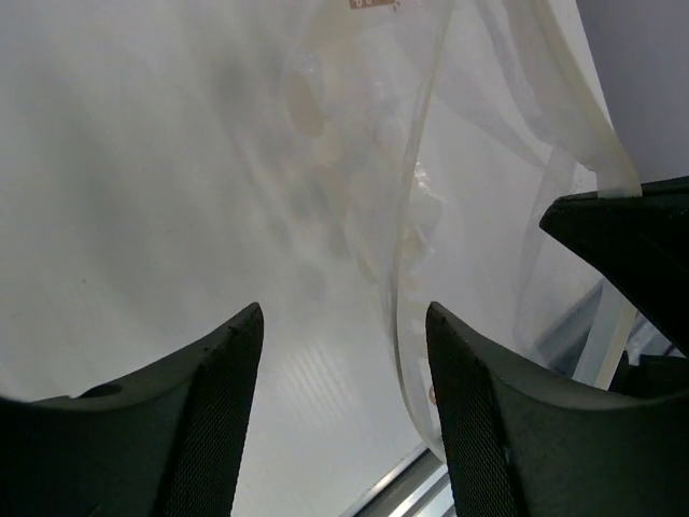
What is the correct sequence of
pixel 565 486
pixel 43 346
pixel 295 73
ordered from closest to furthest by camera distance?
pixel 565 486 → pixel 43 346 → pixel 295 73

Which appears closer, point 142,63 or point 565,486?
point 565,486

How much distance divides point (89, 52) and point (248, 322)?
0.228 metres

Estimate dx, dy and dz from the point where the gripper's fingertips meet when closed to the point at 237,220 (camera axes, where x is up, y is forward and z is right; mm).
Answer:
(46, 140, -74)

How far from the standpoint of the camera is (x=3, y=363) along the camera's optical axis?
0.729 ft

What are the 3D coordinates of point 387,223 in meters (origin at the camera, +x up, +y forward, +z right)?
(0.032, 0.349, 0.032)

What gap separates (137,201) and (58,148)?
1.98 inches

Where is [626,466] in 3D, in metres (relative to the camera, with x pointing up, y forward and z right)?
(-0.024, 0.049, 0.033)

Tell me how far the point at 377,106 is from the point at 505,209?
169 mm

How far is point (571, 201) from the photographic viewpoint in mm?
164

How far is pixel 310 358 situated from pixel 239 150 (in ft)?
0.516

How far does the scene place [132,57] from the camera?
10.36 inches

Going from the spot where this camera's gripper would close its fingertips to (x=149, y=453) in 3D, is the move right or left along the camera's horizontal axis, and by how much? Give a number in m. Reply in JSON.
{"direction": "left", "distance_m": 0.029}

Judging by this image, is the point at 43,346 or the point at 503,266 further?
the point at 503,266

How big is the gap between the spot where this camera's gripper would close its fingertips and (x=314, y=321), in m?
0.168

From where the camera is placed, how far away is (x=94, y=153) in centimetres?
25.0

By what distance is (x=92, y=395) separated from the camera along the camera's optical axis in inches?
2.90

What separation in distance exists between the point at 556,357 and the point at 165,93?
1.444 ft

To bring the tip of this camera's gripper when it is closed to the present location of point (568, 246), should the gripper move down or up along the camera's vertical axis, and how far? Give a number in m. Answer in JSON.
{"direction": "up", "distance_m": 0.024}

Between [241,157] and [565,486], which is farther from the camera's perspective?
[241,157]

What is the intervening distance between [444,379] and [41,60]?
280mm

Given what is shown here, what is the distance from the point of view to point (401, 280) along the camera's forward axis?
1.158 feet

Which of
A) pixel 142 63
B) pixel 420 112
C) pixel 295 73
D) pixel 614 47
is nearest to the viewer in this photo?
pixel 142 63

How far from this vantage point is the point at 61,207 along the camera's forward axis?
0.240 meters

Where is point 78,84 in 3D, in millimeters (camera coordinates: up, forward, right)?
(106, 248, -161)

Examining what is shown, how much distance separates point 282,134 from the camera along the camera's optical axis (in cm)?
30.8

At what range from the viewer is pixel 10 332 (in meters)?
0.224
